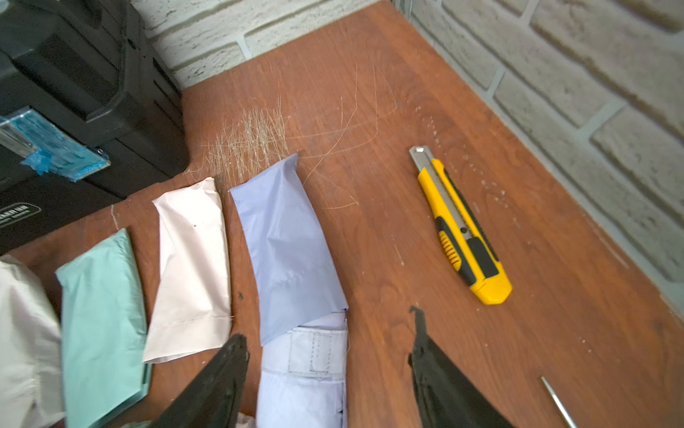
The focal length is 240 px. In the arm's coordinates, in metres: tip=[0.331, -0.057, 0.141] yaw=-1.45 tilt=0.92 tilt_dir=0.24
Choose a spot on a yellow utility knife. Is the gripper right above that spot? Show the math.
Yellow utility knife: pixel (463, 230)
Where the gripper would land: (357, 341)
Offset right in the image ≈ 0.103 m
Offset up in the image ≈ 0.088 m
Image right, in the arm's axes = (cos(yaw), sin(yaw)) = (cos(-1.45), sin(-1.45)) = (0.121, -0.993)
Image up, in the arm's axes = (-sin(yaw), cos(yaw)) = (0.993, 0.121)
Move = offset right × image right + offset up × image up = 0.103 × (0.121, -0.993) + 0.088 × (0.993, 0.121) = (0.100, -0.092) m
Target = tip + move = (0.331, -0.057) + (0.100, -0.092) = (0.431, -0.149) m
Distance to move = √(0.100² + (-0.092)²) = 0.136 m
Lined up (within 0.02 m)? 0.136 ≥ 0.02, so no
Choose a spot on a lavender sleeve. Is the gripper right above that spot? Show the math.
Lavender sleeve: pixel (285, 241)
Where the gripper would land: (357, 341)
Offset right in the image ≈ -0.061 m
Offset up in the image ≈ 0.078 m
Image right, in the arm's axes = (cos(yaw), sin(yaw)) = (cos(-1.45), sin(-1.45)) = (0.121, -0.993)
Image up, in the arm's axes = (-sin(yaw), cos(yaw)) = (0.993, 0.121)
Move = offset right × image right + offset up × image up = -0.061 × (0.121, -0.993) + 0.078 × (0.993, 0.121) = (0.070, 0.070) m
Target = tip + move = (0.331, -0.057) + (0.070, 0.070) = (0.401, 0.013) m
Distance to move = √(0.070² + 0.070²) = 0.099 m
Lined up (within 0.02 m)? 0.099 ≥ 0.02, so no
